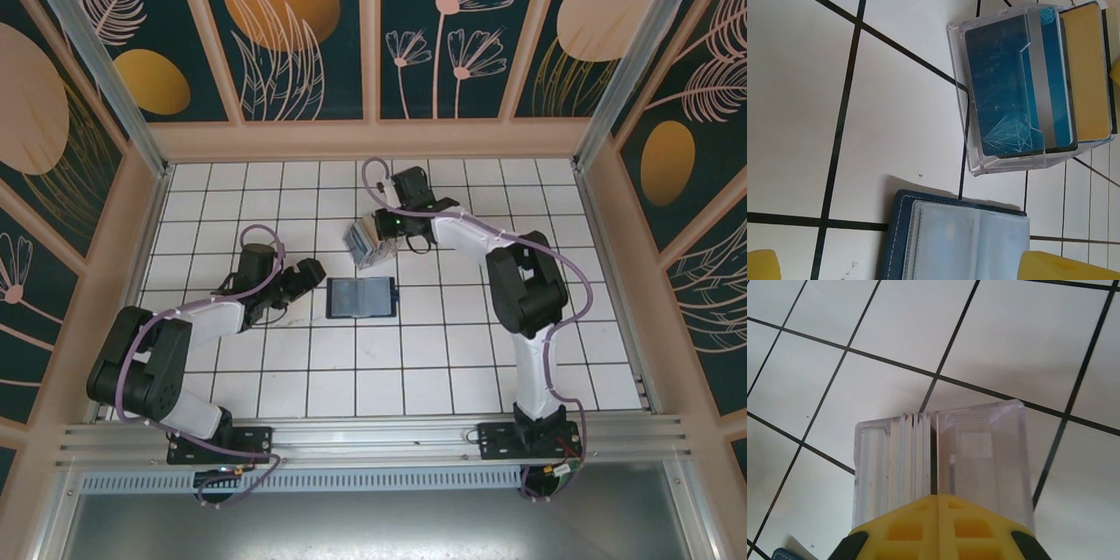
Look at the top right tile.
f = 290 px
Which has the larger depth value, the blue card near (x=1003, y=84) or the dark blue wallet near (x=896, y=266)?
the blue card

Next: overall length of the blue card near (x=1003, y=84). Round it. Write numbers in words.
nine centimetres

